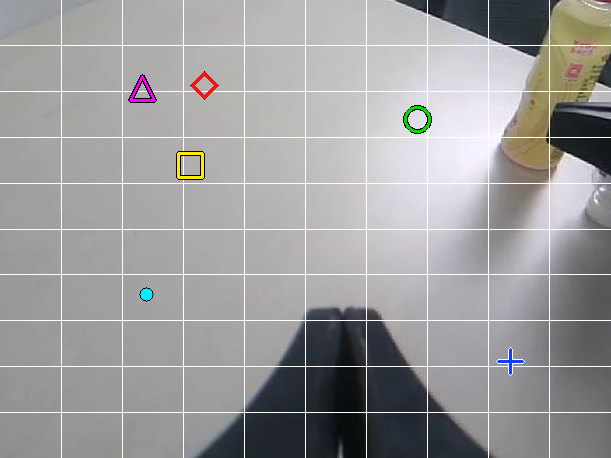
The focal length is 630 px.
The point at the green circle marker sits sixty-seven centimetres from the camera.
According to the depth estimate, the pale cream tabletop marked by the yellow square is fifty-eight centimetres from the camera.
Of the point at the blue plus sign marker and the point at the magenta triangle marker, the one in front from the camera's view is the point at the blue plus sign marker.
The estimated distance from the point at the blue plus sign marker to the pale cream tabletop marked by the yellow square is thirty-two centimetres.
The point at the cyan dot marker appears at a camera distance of forty-eight centimetres.
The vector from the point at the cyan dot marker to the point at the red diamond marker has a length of twenty-eight centimetres.
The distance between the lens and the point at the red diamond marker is sixty-seven centimetres.
